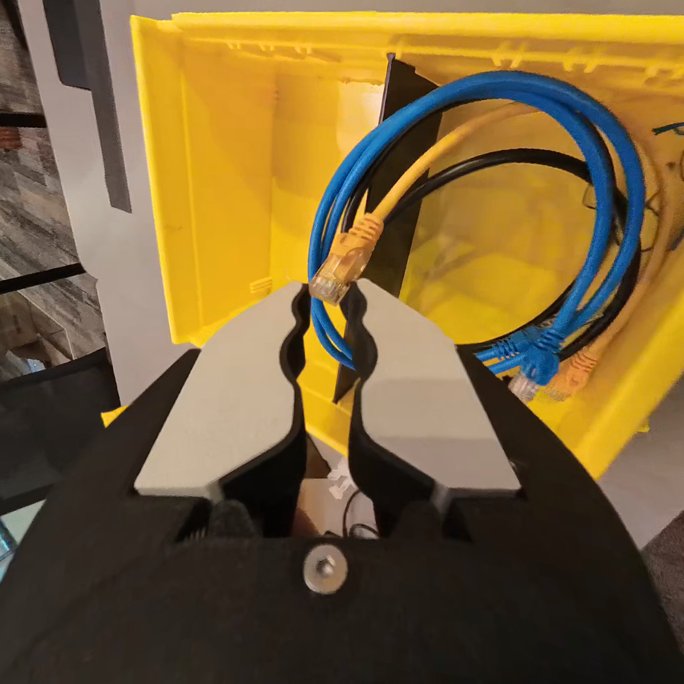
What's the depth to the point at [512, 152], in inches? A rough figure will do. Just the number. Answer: 6
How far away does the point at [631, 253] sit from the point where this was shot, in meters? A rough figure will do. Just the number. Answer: 0.16
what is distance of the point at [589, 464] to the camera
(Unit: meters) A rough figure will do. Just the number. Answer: 0.20
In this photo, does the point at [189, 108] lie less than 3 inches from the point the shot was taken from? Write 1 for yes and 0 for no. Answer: 0
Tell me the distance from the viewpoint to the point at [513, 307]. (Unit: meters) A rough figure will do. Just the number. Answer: 0.24
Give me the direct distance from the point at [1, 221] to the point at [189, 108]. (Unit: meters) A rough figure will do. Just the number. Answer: 3.66
